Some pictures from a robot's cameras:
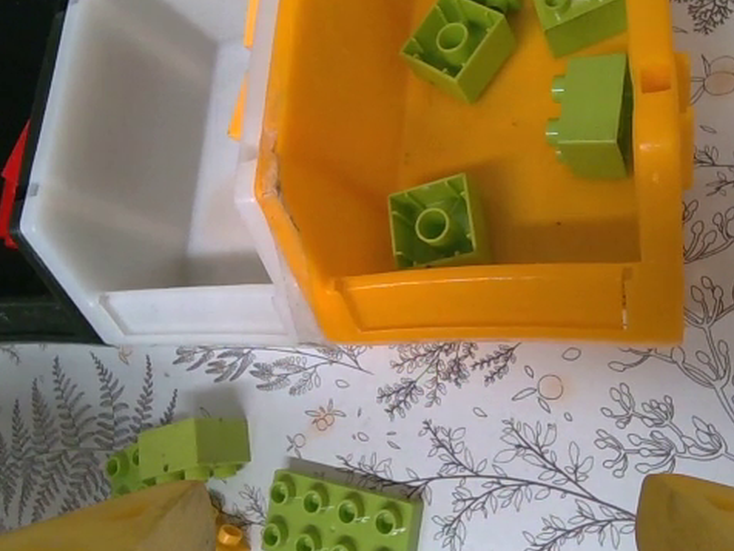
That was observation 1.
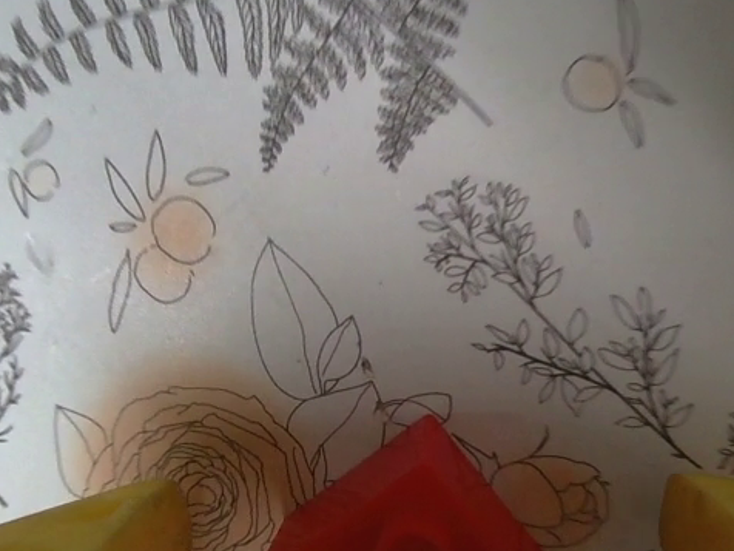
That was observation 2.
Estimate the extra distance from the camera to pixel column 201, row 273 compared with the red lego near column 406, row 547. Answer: around 22 millimetres
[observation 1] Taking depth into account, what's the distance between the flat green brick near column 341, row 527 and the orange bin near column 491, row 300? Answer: around 107 millimetres
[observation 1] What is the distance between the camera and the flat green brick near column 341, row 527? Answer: around 225 millimetres
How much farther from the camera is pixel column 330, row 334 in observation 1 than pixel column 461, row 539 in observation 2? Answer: 138 millimetres
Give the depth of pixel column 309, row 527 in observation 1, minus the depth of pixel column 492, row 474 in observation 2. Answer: 137 millimetres
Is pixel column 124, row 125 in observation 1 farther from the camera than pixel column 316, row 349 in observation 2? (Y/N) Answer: Y
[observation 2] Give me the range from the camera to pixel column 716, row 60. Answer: around 84 millimetres
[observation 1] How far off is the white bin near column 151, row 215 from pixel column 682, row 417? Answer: around 243 millimetres
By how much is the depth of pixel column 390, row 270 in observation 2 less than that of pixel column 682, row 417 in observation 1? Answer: 91 millimetres
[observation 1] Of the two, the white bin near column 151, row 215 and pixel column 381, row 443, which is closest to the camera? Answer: pixel column 381, row 443
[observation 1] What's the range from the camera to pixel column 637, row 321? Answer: around 163 millimetres
